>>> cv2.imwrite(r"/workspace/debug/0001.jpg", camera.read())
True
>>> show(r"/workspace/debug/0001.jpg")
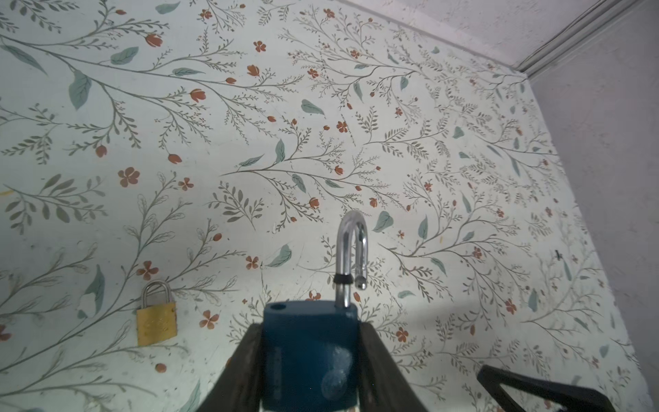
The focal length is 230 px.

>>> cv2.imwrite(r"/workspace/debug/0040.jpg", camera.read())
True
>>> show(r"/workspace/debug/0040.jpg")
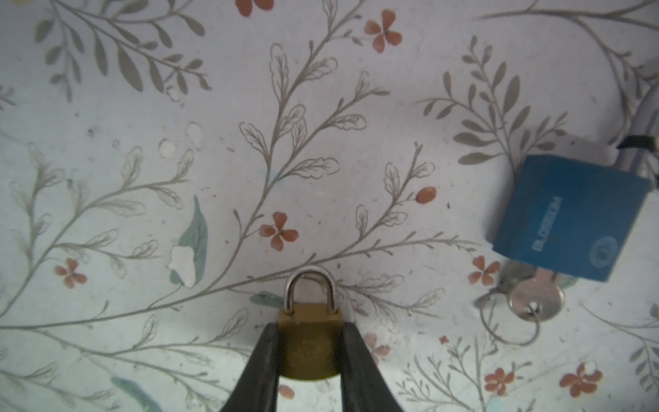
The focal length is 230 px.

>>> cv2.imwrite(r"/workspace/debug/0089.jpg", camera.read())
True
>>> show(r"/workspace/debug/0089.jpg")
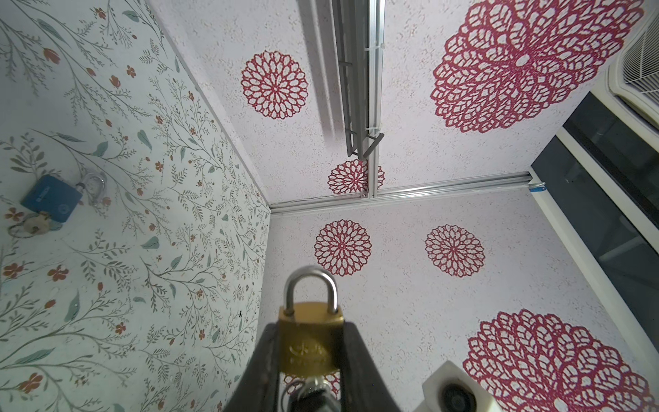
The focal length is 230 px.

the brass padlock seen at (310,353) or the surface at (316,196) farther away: the surface at (316,196)
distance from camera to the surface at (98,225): 29.9 centimeters
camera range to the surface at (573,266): 63.6 centimeters
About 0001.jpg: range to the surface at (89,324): 16.8 centimeters
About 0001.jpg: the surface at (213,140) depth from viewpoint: 23.9 centimeters
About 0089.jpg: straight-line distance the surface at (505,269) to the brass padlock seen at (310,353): 83.3 centimeters
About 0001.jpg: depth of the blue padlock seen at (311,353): 8.4 centimeters
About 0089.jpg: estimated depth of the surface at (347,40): 42.0 centimeters
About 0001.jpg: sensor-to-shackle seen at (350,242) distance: 9.7 centimeters
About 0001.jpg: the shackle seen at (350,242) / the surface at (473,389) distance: 28.6 centimeters
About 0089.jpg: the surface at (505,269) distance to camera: 66.9 centimeters
